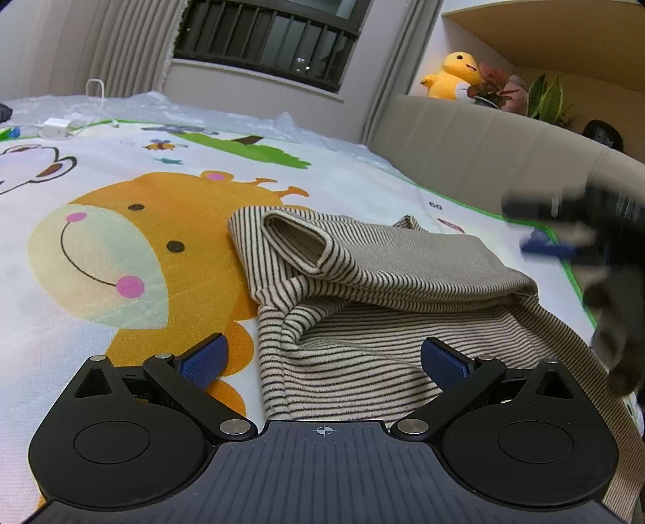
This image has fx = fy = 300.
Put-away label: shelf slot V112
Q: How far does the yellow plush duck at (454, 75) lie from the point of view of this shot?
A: Maybe 105.1 cm.
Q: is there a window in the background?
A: Yes, there's a window with dark bars at the back.
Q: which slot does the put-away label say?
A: Slot V112
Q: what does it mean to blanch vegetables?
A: Boil briefly, then chill in ice water
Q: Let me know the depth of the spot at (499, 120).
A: Close to 63.7 cm.
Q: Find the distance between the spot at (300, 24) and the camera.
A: Around 167.1 cm.
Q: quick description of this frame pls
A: A gripper is facing a striped garment on a bed covered with a cartoon giraffe print, with a second dark gripper blurred at the right.
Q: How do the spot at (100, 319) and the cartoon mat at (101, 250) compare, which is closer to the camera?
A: Pretty sure it's the spot at (100, 319).
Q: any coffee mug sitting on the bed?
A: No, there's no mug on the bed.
